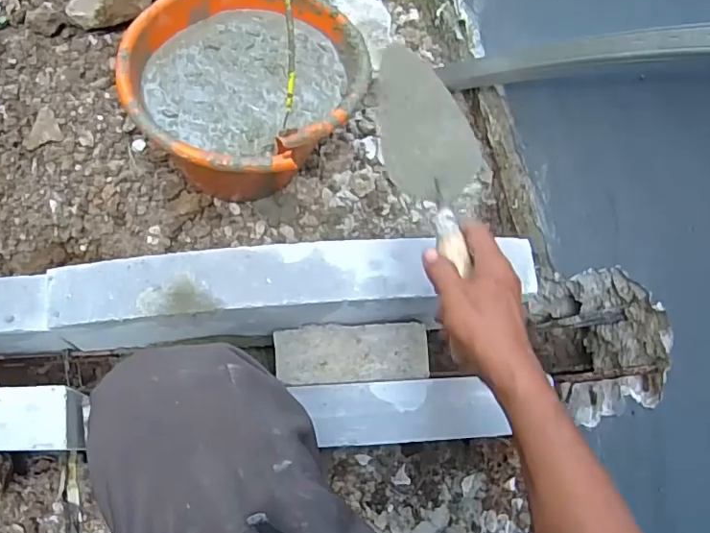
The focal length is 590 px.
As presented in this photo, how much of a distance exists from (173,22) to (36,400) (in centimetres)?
49.1

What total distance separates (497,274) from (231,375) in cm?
23.2

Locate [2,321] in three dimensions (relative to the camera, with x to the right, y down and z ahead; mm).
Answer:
(-430, 52, 637)

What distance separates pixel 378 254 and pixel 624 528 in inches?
16.83

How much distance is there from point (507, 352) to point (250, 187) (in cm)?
46.2

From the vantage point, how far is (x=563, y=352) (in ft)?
2.808

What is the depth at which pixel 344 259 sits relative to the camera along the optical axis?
703mm

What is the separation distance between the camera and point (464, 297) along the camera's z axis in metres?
0.473

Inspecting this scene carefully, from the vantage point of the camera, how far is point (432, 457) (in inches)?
32.95

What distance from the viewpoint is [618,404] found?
2.126 feet

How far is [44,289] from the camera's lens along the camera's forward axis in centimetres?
63.6

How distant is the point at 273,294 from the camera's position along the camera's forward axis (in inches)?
26.30

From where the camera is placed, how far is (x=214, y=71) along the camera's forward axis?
2.220 ft

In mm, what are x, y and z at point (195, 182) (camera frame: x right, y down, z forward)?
(-208, -117, 779)

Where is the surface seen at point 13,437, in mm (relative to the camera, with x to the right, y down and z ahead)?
(-384, 182, 568)

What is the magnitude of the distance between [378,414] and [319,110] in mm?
366

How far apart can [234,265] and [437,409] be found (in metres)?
0.299

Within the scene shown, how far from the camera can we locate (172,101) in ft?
2.138
